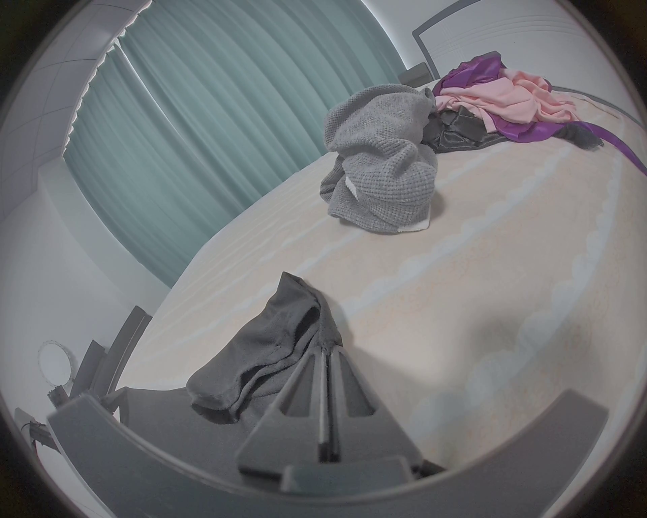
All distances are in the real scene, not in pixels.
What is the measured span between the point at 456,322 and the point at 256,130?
1.460 metres

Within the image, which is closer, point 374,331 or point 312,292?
point 374,331

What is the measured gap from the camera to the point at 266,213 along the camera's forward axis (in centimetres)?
50.1

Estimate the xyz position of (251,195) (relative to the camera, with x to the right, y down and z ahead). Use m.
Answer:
(-0.587, -0.522, 1.323)

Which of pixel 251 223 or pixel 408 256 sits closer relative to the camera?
pixel 408 256

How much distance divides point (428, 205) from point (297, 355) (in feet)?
0.475

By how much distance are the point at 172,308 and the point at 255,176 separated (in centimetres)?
112.7

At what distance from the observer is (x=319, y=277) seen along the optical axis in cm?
15.5

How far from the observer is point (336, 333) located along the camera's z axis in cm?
9.7

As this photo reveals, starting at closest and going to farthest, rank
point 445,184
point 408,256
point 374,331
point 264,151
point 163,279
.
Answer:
point 374,331 < point 408,256 < point 445,184 < point 264,151 < point 163,279

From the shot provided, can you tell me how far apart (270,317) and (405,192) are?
0.139 metres

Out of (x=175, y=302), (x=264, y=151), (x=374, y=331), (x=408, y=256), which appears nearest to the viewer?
(x=374, y=331)

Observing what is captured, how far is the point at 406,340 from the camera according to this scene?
0.264 ft

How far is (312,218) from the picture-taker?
26.5 cm

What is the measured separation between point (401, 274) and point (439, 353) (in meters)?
0.056

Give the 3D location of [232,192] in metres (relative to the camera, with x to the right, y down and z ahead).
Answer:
(-0.742, -0.549, 1.287)

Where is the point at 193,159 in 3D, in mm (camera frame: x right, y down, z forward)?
(-1034, -800, 1072)

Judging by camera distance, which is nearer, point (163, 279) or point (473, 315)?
point (473, 315)

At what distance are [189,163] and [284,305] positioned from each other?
64.31 inches

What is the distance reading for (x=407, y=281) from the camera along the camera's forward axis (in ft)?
0.343

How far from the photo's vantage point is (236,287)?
24.7cm

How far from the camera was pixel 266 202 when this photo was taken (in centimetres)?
71.2

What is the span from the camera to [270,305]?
143mm
